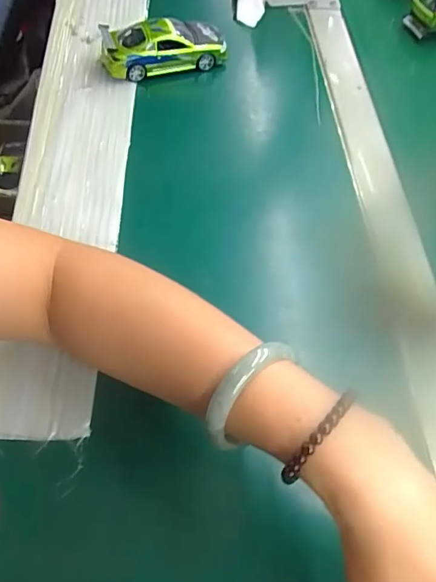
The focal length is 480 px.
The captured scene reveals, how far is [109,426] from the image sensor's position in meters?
0.313

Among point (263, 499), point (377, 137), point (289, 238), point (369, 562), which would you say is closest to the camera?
point (369, 562)

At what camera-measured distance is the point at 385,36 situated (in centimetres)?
61.8

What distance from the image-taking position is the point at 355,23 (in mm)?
656

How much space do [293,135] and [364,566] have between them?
39.3 cm

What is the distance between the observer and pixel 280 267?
1.955ft

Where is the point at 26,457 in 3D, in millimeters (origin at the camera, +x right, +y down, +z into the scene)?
(-124, 107, 297)

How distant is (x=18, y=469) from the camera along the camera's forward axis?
293mm

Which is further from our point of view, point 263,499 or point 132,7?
point 132,7

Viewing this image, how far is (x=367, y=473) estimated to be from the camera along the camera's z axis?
0.692 ft

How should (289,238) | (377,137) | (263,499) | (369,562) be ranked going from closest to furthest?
1. (369,562)
2. (263,499)
3. (377,137)
4. (289,238)

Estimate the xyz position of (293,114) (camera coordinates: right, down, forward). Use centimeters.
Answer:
(7.3, -17.6, 48.9)

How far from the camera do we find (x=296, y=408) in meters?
0.226

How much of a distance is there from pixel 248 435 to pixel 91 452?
0.125m

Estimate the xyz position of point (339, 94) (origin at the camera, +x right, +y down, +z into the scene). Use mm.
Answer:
(123, -203, 511)

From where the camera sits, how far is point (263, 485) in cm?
30.7

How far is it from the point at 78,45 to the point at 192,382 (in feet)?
1.478

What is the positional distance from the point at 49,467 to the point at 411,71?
60.2cm

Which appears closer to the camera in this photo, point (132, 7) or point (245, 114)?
point (245, 114)

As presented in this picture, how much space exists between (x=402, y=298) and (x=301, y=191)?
0.496 feet

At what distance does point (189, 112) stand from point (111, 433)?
1.117 feet

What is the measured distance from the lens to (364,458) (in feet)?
0.705

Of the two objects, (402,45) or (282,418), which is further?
(402,45)
